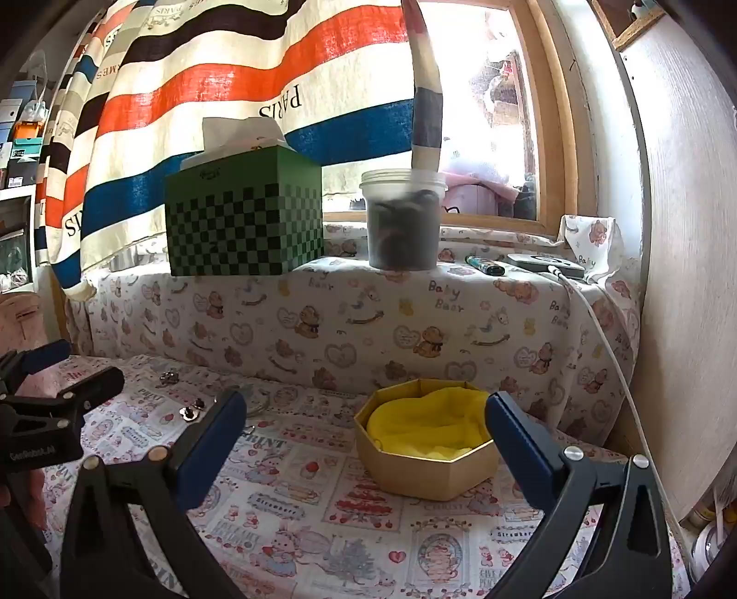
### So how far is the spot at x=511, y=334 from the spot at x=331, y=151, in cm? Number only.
30.3

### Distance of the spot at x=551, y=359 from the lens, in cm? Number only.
26.1

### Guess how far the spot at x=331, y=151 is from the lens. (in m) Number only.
0.318

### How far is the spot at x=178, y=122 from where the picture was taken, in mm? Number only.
256

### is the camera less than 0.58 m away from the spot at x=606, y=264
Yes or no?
yes

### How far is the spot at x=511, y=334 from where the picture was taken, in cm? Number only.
25.6

